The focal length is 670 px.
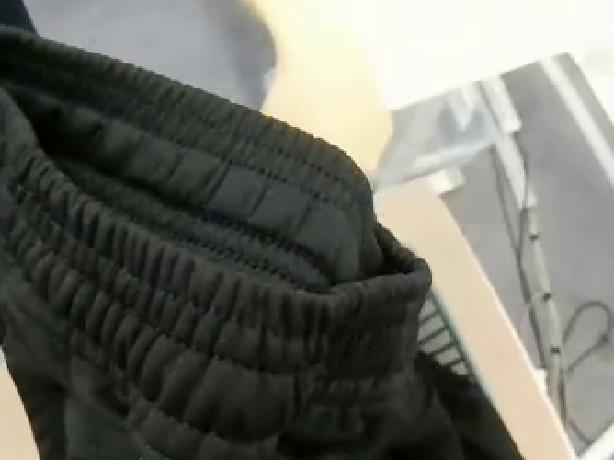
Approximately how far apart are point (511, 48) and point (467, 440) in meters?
0.574

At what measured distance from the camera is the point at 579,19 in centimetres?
97.0

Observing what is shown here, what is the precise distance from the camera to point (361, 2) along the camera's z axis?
2.981ft

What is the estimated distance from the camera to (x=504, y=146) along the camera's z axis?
186.7 centimetres

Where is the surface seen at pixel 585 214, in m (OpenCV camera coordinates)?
(0.804, -0.053, 1.821)

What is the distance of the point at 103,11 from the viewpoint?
1914 millimetres

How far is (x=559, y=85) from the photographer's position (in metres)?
1.958

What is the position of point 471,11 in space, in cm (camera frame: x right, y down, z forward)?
(24.5, -31.8, 92.9)

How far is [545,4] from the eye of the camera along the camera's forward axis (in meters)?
0.951

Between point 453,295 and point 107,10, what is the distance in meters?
1.568

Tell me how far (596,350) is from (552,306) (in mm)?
177

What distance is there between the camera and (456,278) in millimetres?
784

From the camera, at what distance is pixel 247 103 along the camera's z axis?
1.825 m

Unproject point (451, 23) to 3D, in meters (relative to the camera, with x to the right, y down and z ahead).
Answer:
(0.210, -0.296, 0.919)

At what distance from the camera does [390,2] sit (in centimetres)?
92.0
